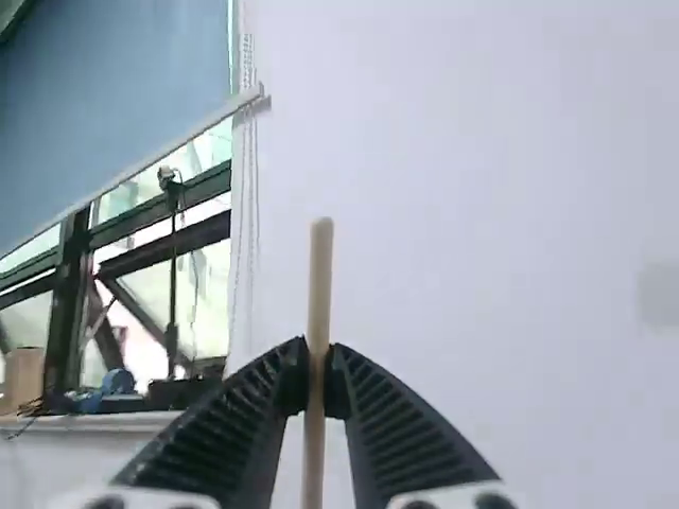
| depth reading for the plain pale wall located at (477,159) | 56 centimeters. |
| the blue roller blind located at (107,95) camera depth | 163 centimeters. |
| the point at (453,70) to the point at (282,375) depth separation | 51 centimeters. |
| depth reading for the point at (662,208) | 44 centimeters. |
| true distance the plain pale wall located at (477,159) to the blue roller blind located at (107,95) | 147 centimeters. |
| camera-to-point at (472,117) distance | 58 centimeters. |
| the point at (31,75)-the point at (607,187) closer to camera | The point at (607,187). |
